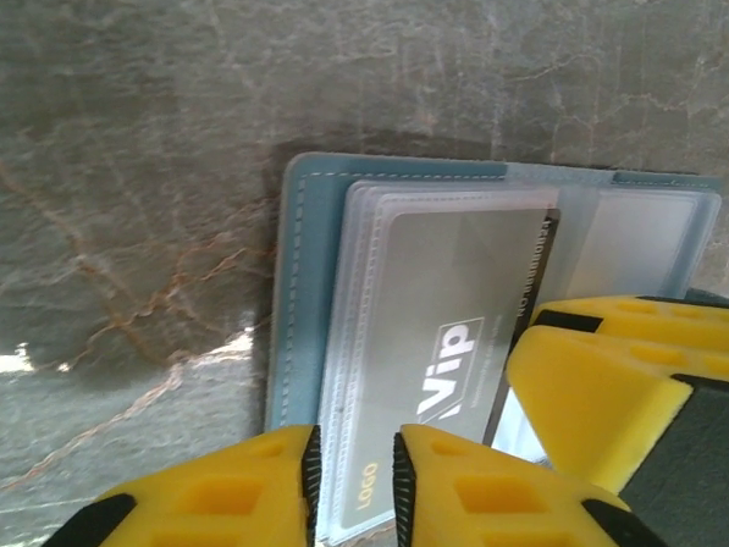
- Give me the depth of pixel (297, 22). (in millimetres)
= 87
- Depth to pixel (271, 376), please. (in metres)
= 0.113
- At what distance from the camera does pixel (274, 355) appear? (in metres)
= 0.110
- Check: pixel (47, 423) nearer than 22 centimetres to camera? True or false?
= True
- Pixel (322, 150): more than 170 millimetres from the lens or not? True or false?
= False
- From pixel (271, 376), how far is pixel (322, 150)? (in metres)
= 0.053
